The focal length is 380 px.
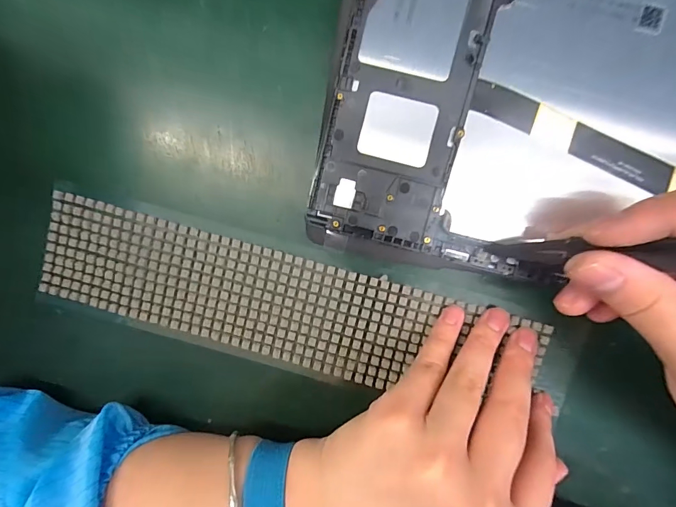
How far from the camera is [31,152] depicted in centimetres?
32.4

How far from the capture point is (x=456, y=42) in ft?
0.546

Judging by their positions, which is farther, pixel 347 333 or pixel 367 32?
pixel 347 333

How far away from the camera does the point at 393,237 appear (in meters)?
0.178

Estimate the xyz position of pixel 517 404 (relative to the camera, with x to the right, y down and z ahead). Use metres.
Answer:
(0.080, 0.067, 0.167)

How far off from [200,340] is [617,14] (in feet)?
0.841

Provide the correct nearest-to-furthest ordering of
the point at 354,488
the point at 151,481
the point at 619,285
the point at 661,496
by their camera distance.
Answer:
the point at 619,285 → the point at 354,488 → the point at 151,481 → the point at 661,496

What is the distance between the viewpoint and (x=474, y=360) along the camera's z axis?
18.0 centimetres

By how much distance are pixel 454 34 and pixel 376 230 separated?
3.63 inches

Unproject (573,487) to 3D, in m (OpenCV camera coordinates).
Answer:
(0.136, 0.134, 0.215)

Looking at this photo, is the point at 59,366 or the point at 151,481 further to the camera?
the point at 59,366

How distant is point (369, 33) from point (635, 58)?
0.388 ft

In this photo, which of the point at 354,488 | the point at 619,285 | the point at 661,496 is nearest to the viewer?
the point at 619,285

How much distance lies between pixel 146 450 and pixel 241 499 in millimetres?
60

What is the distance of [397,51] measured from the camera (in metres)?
0.169

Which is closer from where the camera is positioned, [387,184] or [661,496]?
[387,184]

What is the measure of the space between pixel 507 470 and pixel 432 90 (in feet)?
0.538

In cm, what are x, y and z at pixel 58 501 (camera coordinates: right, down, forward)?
(-12.0, 10.7, 16.3)

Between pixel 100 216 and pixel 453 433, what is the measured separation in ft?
0.690

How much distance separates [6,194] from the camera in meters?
0.314

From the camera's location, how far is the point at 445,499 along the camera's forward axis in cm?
14.0

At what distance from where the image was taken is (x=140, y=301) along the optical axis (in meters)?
0.214

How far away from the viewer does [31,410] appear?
0.206 meters
